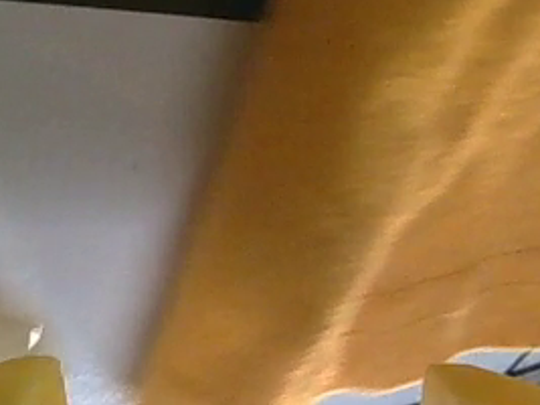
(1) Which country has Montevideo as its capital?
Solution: Uruguay
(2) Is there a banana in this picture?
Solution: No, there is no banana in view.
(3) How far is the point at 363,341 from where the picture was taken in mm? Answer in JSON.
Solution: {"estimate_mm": 125}
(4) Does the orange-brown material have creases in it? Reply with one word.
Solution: Yes
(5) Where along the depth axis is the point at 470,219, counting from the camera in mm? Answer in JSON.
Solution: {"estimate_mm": 118}
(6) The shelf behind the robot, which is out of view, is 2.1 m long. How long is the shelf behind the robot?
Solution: 2.1 m
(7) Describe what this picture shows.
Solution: A close-up from a gripper camera shows a creased, orange-brown sheet of material beside a plain greyish surface, with yellow gripper tips at the two lower corners.
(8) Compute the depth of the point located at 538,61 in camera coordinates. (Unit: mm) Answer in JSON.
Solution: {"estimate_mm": 96}
